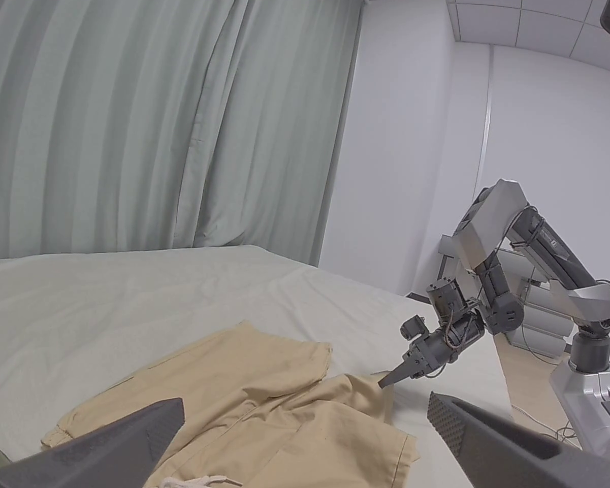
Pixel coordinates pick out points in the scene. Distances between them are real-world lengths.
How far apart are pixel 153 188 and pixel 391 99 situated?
2029 millimetres

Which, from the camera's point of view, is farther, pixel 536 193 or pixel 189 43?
pixel 536 193

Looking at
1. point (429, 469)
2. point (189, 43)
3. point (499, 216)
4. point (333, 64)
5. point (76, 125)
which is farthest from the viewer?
point (333, 64)

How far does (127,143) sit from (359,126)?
1878 mm

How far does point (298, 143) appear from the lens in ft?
6.315

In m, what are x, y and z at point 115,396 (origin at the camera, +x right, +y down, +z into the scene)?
(-0.273, 0.213, 0.286)

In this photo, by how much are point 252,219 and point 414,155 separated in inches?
56.84

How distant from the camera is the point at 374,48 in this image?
213.0 centimetres

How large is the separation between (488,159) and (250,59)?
2.277 metres

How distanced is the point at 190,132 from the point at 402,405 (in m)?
1.397

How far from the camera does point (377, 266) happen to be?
7.399 feet

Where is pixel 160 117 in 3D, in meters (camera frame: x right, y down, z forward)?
(-0.656, -0.597, 1.067)

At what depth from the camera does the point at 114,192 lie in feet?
3.179

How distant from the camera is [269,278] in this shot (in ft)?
3.551

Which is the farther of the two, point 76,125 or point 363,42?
point 363,42

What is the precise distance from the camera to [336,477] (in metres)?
0.244

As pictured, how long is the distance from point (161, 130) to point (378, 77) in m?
1.949

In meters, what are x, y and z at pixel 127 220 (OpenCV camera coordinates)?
(-0.809, -0.121, 1.065)

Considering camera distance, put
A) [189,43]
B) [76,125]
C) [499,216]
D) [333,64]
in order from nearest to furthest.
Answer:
[499,216] → [76,125] → [189,43] → [333,64]

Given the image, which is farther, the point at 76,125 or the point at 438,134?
the point at 438,134

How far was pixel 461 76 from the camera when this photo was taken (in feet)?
7.444

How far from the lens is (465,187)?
2.332 meters

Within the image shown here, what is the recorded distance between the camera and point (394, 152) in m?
2.152
